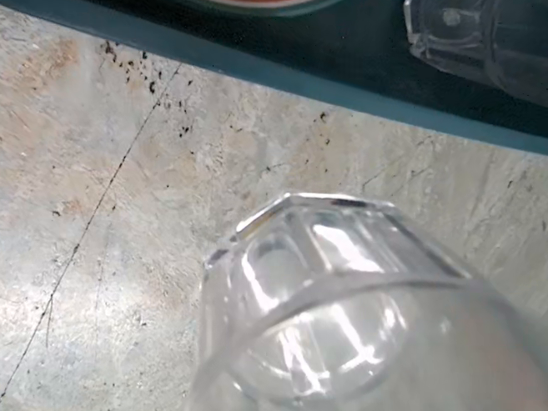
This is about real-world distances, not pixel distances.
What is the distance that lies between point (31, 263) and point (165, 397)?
0.110 meters

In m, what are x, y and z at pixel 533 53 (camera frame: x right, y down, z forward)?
(0.104, -0.059, 0.258)

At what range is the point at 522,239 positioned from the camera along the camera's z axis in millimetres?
446

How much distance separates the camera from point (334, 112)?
0.311 metres

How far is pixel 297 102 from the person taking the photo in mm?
295

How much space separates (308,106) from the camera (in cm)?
30.0

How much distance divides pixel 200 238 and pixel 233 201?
25mm

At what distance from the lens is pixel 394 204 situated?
36.0 centimetres

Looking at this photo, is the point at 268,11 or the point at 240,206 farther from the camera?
the point at 240,206

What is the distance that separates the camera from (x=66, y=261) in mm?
246

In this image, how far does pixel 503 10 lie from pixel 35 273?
23.2 centimetres

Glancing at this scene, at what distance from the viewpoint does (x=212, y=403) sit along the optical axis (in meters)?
0.106

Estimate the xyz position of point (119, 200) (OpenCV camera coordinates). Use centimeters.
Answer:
(-7.3, -0.2, 25.3)

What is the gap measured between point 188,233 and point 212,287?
33 millimetres

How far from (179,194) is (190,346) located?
0.083 metres

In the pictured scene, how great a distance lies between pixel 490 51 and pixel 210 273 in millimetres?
163

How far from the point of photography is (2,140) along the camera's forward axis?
21.4 centimetres

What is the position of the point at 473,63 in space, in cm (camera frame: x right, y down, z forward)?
(9.1, -6.3, 29.0)

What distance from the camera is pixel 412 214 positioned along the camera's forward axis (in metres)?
0.371
